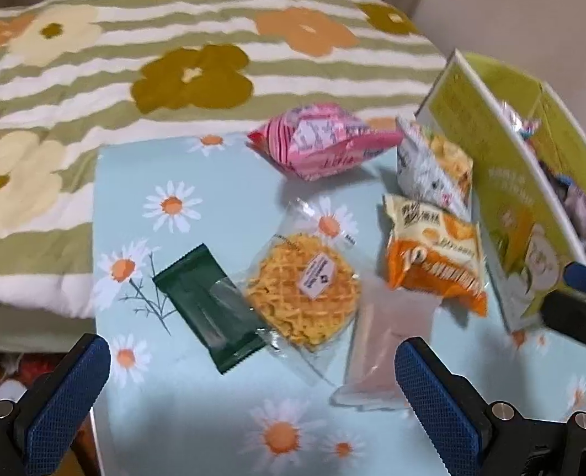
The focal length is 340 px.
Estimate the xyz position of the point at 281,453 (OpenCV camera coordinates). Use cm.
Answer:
(-0.5, 16.7, 22.6)

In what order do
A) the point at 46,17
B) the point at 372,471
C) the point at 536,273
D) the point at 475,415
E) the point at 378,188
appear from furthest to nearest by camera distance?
the point at 46,17 > the point at 378,188 > the point at 536,273 > the point at 372,471 > the point at 475,415

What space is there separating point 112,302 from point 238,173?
17.6cm

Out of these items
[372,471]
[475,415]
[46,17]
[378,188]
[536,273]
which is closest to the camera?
[475,415]

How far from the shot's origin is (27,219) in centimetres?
40.3

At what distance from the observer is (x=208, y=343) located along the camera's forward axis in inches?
9.90

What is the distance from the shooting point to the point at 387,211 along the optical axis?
0.329 m

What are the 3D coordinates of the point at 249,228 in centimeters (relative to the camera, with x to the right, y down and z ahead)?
(-4.0, -0.9, 31.2)

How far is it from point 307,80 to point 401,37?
516mm

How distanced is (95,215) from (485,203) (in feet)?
1.351

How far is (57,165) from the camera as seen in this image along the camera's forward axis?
481 mm

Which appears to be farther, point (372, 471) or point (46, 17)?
point (46, 17)

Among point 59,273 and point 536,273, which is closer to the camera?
point 536,273

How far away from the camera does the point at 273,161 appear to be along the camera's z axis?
0.358m

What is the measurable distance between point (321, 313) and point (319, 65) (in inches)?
28.50

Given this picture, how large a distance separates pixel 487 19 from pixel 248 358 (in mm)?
1358

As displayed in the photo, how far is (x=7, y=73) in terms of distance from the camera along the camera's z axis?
1.850 ft

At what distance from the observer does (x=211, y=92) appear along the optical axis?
0.653 metres

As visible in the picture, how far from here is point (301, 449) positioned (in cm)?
23.1

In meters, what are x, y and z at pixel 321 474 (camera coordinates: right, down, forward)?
(0.029, 0.188, 0.224)

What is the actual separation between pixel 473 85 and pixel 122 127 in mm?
563

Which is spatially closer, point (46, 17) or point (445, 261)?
point (445, 261)

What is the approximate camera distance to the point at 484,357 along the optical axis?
30.7 centimetres
